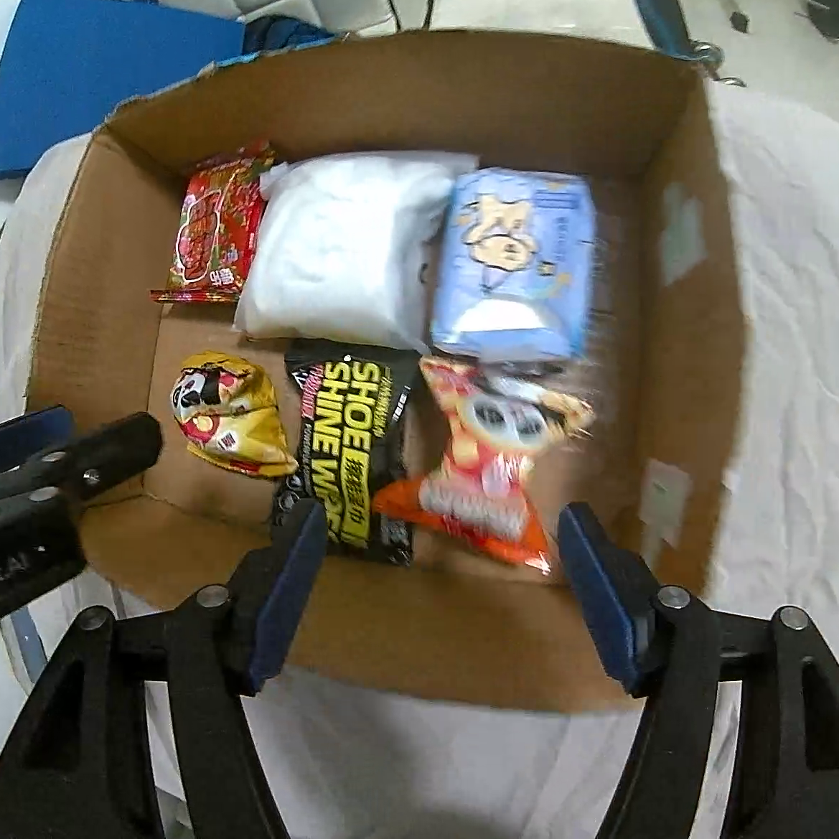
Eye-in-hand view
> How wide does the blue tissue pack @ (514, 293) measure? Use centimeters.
Around 7.1 cm, I'd say.
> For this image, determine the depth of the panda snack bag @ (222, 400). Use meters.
Somewhere near 0.191 m.
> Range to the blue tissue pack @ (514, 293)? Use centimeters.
The blue tissue pack @ (514, 293) sits about 19.7 cm away.
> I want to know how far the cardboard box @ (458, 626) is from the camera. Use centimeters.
16.5 cm from the camera.
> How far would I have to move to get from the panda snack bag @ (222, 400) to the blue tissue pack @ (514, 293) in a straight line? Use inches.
Close to 5.7 in.
